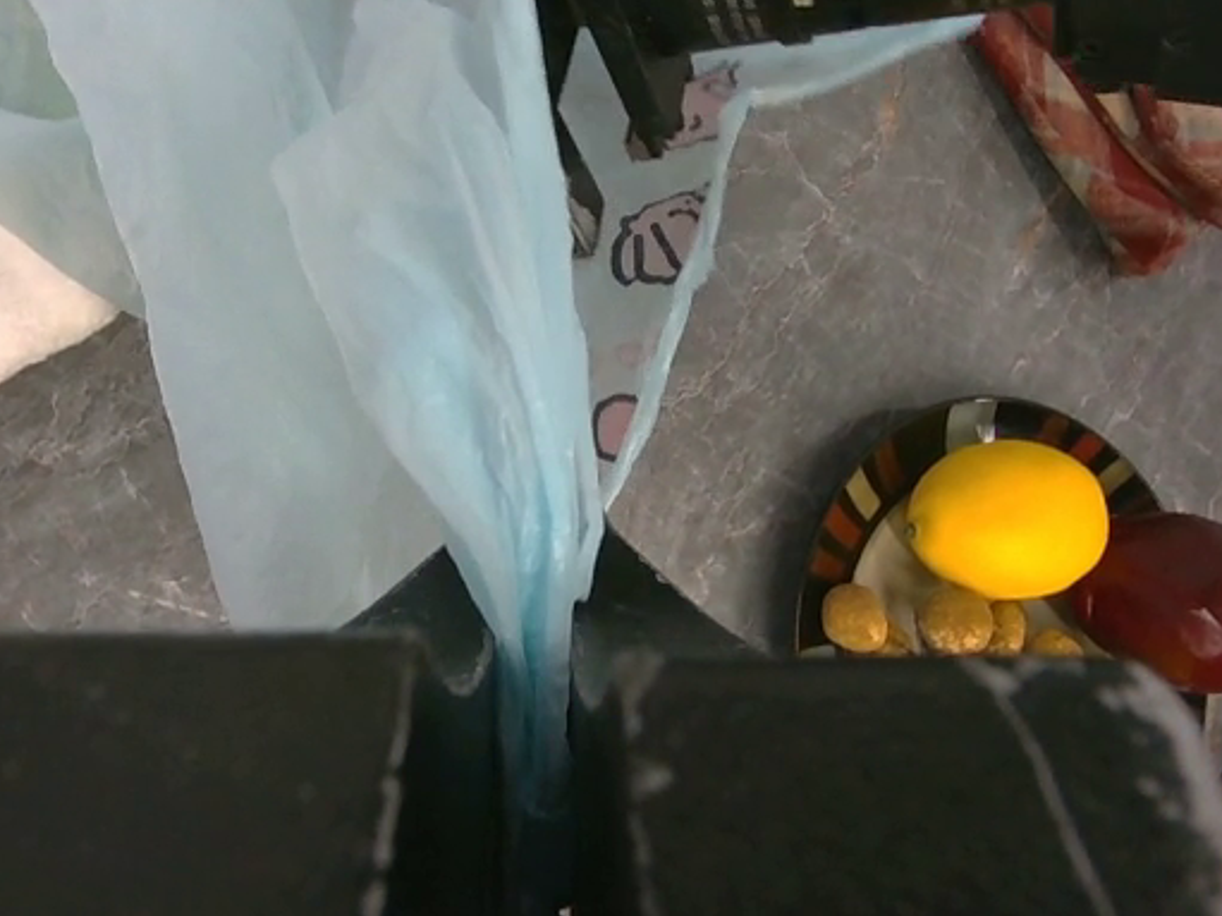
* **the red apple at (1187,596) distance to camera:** 38.5 centimeters
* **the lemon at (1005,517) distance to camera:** 37.4 centimeters
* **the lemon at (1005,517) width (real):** 8.1 centimeters
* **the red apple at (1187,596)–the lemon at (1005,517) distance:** 8.9 centimeters
